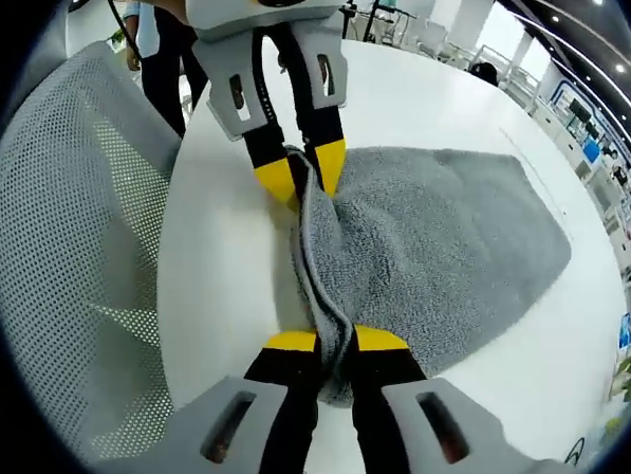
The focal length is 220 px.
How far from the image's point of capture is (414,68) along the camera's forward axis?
1.310ft

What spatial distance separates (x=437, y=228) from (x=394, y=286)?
0.203 ft

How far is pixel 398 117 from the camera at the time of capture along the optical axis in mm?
243

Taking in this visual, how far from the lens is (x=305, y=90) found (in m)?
0.109

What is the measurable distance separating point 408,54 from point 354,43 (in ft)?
0.634

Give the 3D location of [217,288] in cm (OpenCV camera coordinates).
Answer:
(-6.3, 3.3, 13.0)

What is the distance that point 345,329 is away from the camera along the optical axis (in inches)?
4.14

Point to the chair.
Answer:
(65,224)

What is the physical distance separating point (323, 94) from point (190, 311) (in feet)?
0.511

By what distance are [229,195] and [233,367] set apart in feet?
0.404

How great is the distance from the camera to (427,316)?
0.118m

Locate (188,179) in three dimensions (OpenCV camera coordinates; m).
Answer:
(-0.111, -0.048, 0.168)

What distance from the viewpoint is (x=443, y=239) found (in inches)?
5.71

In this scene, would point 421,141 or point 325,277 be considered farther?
point 421,141

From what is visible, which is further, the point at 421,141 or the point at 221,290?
the point at 421,141

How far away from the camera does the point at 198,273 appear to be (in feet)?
0.437

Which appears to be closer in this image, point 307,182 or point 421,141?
point 307,182

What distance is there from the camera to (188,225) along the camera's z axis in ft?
0.485
